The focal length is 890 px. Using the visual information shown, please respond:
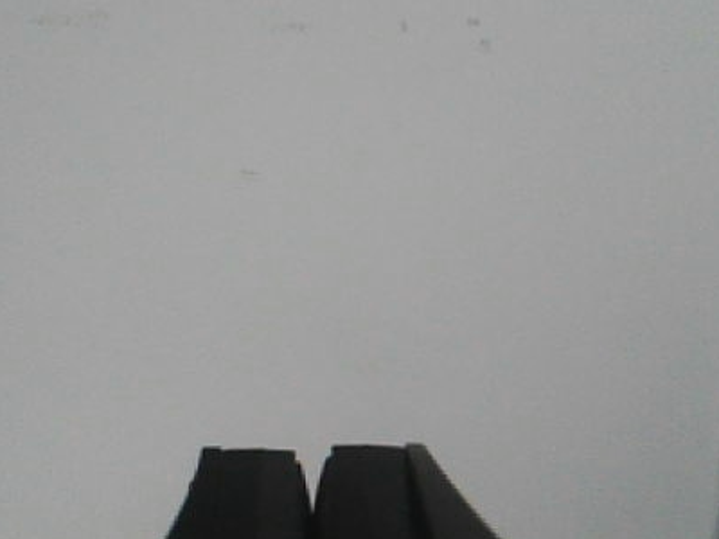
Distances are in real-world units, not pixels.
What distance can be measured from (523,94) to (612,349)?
0.701 ft

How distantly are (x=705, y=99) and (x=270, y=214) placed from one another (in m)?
0.351

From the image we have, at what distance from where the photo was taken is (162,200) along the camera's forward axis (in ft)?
2.328

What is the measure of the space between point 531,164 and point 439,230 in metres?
0.089

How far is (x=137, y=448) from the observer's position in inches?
28.22

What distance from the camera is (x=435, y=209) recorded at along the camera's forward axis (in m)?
0.709

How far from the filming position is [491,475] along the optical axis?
2.343 ft

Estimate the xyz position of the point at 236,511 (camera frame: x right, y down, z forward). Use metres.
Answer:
(-0.013, 0.026, 0.093)

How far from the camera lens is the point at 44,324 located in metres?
0.714

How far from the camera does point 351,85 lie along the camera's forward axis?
70.7 centimetres

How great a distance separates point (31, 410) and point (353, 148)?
342mm

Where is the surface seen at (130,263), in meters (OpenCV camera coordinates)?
(-0.188, -0.005, 0.712)

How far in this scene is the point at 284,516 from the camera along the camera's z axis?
0.304 feet

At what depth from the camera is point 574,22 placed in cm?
70.5

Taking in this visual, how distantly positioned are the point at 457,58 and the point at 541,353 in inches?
9.61

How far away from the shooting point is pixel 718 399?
0.711 meters

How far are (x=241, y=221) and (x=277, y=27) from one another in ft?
0.519

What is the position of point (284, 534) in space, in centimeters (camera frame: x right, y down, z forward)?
(-0.8, 2.7, 9.0)
